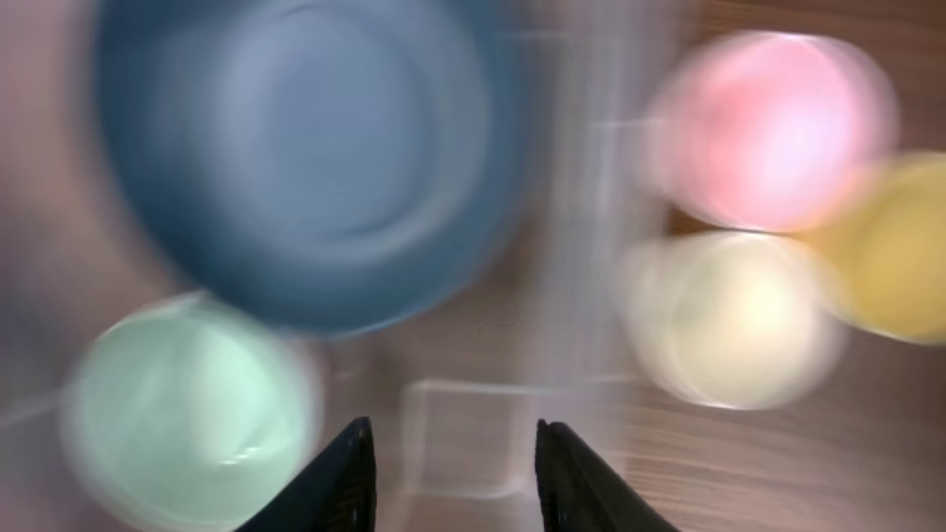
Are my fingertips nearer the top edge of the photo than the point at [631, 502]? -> Yes
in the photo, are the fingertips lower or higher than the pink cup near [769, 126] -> Lower
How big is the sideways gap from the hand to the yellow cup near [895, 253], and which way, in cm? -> Right by 19.0 cm
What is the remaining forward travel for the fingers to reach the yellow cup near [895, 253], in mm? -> About 125 mm
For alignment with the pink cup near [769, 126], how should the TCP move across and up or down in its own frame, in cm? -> Right by 13.1 cm, up by 4.0 cm
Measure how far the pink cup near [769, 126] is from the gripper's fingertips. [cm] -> About 19.8 cm
